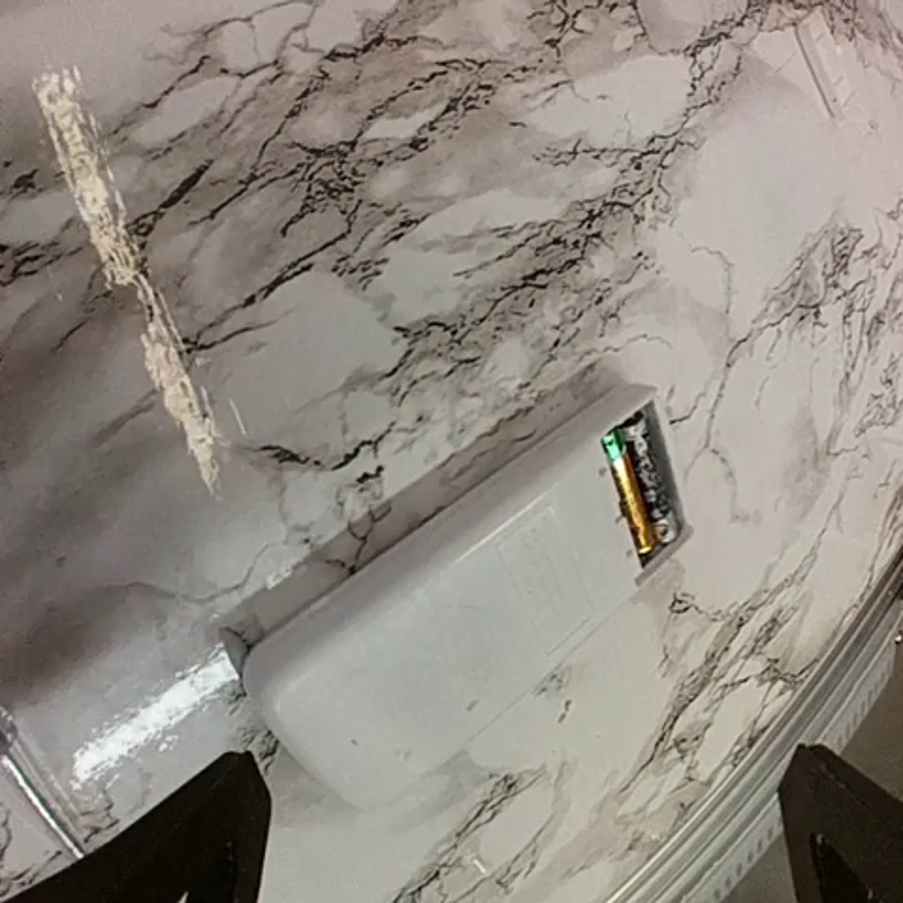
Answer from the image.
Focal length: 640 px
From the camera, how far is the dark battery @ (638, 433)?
0.17 metres
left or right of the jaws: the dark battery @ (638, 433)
Right
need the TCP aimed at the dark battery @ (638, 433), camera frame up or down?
Up
